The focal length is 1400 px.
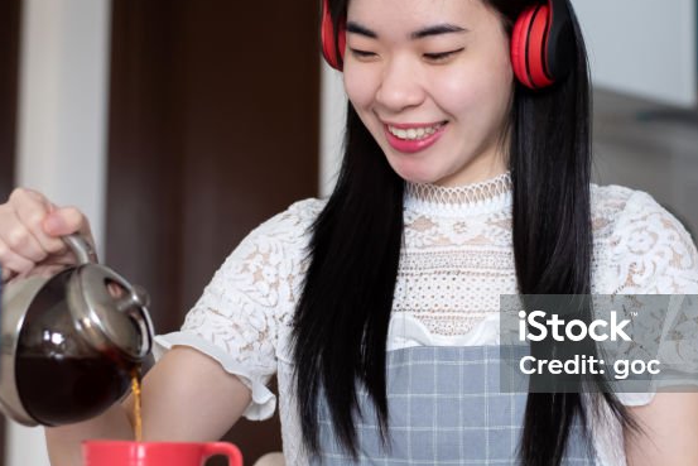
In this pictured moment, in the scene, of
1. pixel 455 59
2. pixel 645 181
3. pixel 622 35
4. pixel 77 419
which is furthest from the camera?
pixel 645 181

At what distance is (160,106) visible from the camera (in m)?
3.43

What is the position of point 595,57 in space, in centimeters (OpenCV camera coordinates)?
(46, -33, 262)

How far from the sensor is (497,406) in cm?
135

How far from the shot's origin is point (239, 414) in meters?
1.51

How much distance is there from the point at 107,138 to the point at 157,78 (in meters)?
0.19

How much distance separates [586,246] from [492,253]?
0.11 meters

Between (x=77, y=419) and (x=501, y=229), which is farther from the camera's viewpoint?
(x=501, y=229)

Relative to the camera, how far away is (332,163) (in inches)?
110

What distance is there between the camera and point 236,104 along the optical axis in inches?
131

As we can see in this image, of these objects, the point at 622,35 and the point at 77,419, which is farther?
the point at 622,35

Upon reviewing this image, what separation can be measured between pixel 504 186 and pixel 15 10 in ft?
7.41

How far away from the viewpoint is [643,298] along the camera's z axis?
55.3 inches

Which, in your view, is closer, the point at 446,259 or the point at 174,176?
the point at 446,259

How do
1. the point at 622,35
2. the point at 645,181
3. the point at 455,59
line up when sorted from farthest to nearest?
the point at 645,181, the point at 622,35, the point at 455,59

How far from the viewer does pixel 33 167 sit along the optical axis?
3461 mm

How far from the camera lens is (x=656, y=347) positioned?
4.55 feet

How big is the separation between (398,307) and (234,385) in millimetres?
190

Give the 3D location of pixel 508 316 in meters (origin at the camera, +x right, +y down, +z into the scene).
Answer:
(0.16, 0.08, 1.42)

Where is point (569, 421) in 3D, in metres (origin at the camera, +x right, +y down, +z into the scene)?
(0.21, 0.18, 1.32)

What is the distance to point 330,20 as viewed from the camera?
4.49ft

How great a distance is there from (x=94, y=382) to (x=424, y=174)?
47 cm

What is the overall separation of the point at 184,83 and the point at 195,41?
108 millimetres
